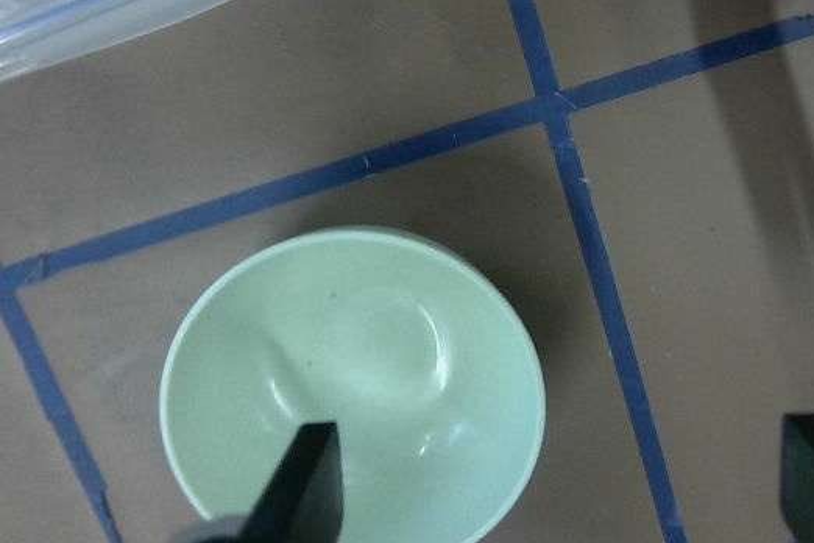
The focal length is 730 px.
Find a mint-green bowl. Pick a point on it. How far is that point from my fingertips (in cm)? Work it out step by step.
Where the fingertips would meet: at (555, 432), depth ≈ 16.0 cm
Mint-green bowl: at (365, 328), depth ≈ 30.2 cm
Forward = object depth - fingertip depth = 30.2 - 16.0 = 14.2 cm
Right of the fingertips ≈ -6.9 cm
Down from the fingertips ≈ 0.8 cm
Distance = √(forward² + right² + down²) = √(14.2² + (-6.9)² + 0.8²) = 15.8 cm
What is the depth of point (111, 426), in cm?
31.3
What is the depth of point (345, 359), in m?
0.306
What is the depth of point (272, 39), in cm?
28.1
